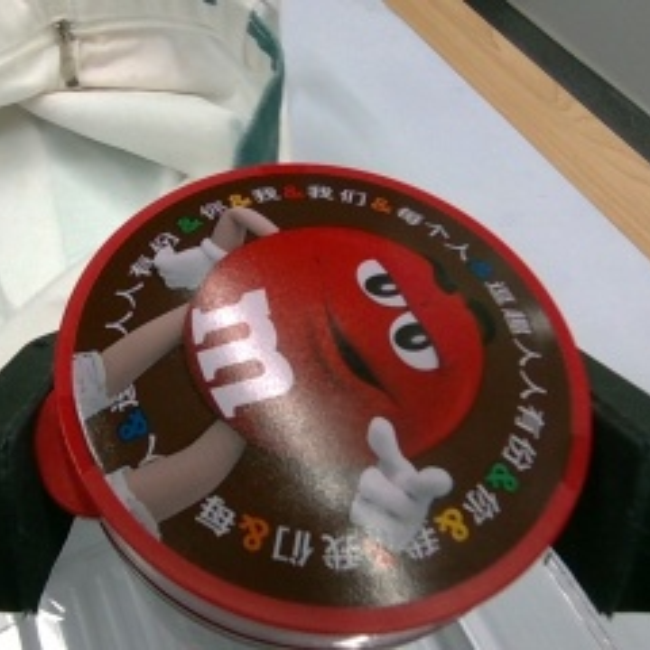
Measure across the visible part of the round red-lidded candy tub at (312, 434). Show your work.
Physical size ≈ 6.7 cm
Edges: (122, 230), (512, 578)
Apparent size = √((512 - 122)² + (578 - 230)²) = 523 px
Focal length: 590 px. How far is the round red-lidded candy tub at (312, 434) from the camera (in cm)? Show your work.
Depth = focal length · physical size / apparent size = 590 · 6.7 / 523 = 7.6 cm
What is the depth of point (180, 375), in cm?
7.6
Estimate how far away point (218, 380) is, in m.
0.075
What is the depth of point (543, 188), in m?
0.358
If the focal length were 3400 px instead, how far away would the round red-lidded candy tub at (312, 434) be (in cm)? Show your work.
Depth = focal length · physical size / apparent size = 3400 · 6.7 / 523 = 43.6 cm
